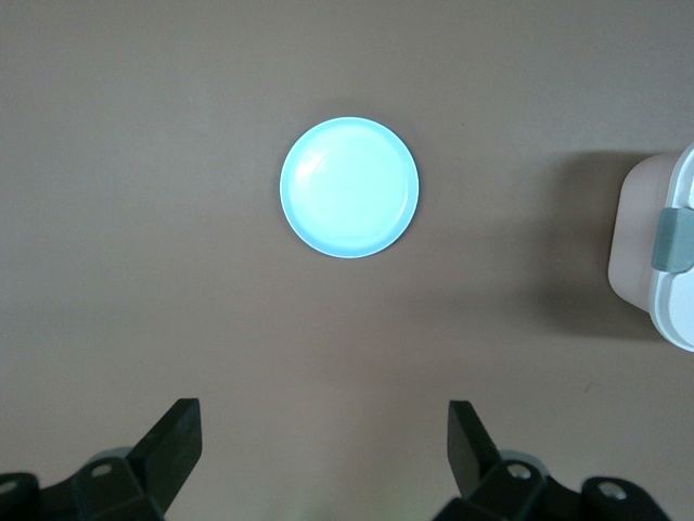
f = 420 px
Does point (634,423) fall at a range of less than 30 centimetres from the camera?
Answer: nope
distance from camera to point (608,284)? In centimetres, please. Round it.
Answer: 59 centimetres
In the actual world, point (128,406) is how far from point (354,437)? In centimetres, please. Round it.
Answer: 35 centimetres
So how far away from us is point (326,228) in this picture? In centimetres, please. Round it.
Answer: 58 centimetres
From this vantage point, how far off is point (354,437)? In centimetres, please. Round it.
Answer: 64 centimetres
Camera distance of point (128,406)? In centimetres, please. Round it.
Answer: 65 centimetres
